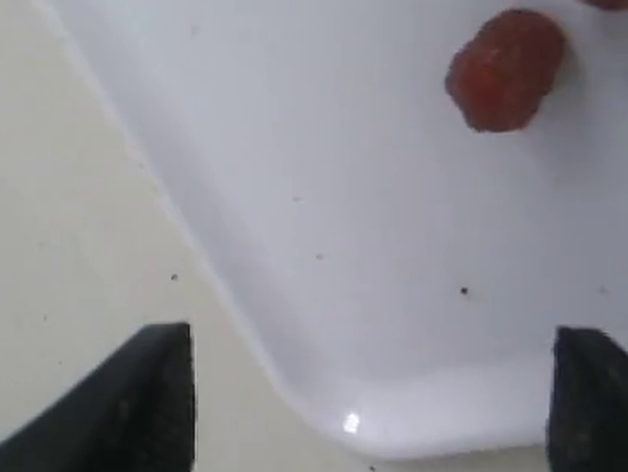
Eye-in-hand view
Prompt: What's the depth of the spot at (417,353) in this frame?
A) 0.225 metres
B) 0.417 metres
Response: A

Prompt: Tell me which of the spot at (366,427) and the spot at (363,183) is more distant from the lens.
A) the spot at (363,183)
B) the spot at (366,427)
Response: B

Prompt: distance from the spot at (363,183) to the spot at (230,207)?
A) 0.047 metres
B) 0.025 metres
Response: A

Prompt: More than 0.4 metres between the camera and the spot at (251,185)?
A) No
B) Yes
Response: A

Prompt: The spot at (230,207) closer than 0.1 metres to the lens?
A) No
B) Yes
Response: A

